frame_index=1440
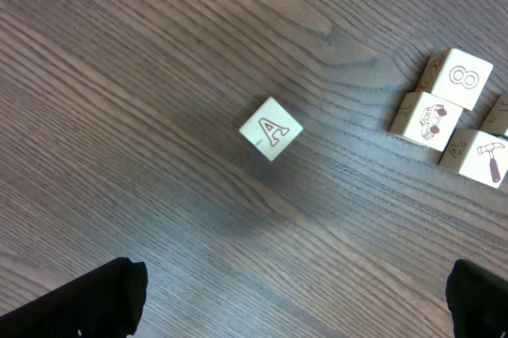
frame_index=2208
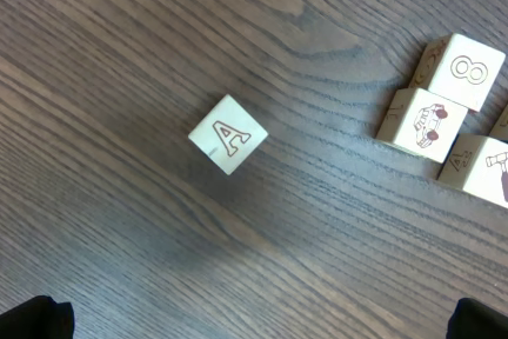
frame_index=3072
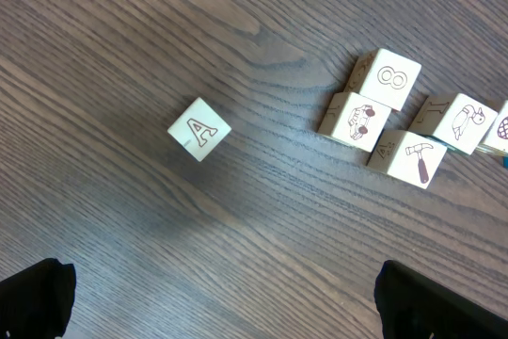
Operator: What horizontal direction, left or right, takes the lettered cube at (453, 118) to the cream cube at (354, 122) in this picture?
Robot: Left
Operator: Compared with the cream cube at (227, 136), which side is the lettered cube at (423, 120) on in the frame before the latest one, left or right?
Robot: Right
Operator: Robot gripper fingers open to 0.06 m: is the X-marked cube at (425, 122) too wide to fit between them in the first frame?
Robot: No
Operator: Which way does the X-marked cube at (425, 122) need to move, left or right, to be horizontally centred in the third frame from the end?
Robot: Left
